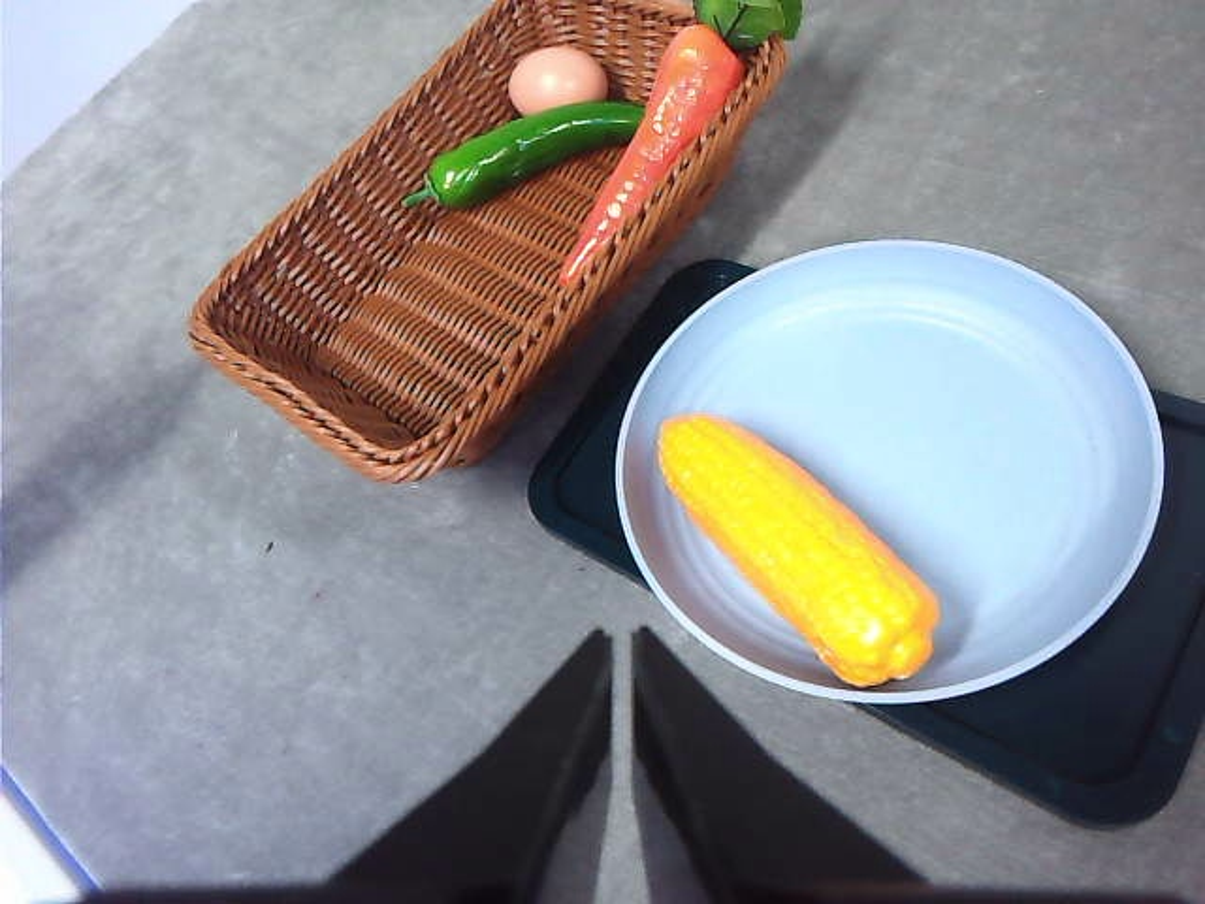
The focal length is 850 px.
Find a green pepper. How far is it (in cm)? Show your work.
Position in the image: (526, 151)
Edges: (403, 201), (633, 103)
Size in pixels = sqrt((633 - 403)^2 + (201 - 103)^2) = 250 px
True size: about 14.1 cm
Depth = focal length * true size / size in pixels = 850 * 14.1 / 250 = 47.9 cm
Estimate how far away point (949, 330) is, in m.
0.36
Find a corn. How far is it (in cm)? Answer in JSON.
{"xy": [799, 547], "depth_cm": 29.6}
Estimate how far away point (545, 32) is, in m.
0.51
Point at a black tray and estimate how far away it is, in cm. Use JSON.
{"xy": [1130, 735], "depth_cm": 27.8}
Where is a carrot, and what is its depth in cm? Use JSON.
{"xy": [652, 151], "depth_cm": 40.8}
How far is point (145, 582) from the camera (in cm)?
43.0
